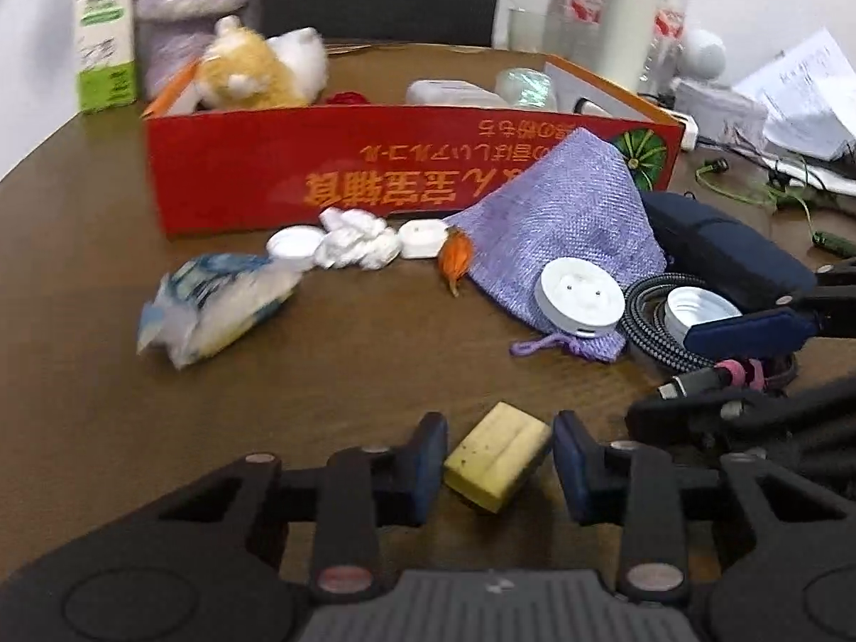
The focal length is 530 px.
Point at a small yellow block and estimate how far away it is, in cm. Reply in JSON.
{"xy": [500, 458], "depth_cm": 15.1}
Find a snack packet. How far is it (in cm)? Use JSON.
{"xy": [216, 309], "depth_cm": 18.9}
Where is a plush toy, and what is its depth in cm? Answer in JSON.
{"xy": [259, 67], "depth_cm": 30.8}
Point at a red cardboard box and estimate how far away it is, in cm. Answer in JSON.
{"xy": [365, 167], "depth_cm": 26.7}
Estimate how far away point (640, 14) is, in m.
0.53
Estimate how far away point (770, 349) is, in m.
0.19
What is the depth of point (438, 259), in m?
0.26
